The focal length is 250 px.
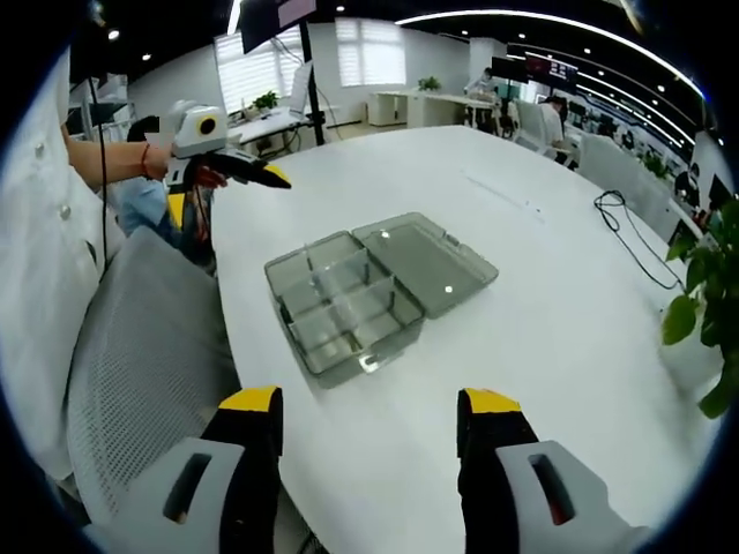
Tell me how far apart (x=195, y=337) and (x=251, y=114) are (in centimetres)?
323.3

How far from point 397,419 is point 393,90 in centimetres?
585.6

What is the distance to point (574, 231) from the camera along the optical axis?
0.370 m

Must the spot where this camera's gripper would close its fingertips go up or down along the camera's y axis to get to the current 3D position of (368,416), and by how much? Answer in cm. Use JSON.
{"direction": "down", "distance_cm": 5.8}

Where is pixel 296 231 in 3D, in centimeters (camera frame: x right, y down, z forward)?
(-12.6, -8.8, 39.8)

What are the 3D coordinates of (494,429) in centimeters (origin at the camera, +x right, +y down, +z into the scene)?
(4.4, 5.2, 6.6)

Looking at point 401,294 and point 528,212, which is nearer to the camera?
point 401,294

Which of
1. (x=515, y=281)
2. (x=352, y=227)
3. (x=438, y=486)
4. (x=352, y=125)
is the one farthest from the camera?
(x=352, y=125)

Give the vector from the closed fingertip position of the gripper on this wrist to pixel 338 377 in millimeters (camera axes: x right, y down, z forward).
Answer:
(-32, 23, 78)

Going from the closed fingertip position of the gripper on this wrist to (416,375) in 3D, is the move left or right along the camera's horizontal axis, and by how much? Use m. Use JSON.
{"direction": "right", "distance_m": 0.040}

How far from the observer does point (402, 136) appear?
31.97 inches

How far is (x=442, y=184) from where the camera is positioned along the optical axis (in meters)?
0.495

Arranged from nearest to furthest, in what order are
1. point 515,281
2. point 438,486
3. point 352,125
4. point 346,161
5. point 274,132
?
point 438,486 → point 515,281 → point 346,161 → point 274,132 → point 352,125

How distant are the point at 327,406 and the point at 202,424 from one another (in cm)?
12.9

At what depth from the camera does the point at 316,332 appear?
0.238 metres

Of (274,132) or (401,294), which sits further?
(274,132)

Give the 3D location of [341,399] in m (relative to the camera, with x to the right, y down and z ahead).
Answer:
(-0.027, 0.109, 0.208)

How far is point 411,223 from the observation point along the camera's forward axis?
1.130 feet

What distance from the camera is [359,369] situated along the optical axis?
213mm

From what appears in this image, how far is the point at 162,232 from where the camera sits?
0.701 metres

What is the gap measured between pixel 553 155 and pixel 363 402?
7.320 ft

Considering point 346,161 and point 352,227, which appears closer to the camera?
point 352,227

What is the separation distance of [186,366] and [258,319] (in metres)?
0.109

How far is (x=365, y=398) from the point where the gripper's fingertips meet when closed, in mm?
94

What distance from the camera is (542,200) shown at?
45.3 cm

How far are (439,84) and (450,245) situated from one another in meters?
4.542

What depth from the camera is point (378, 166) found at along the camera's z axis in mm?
580
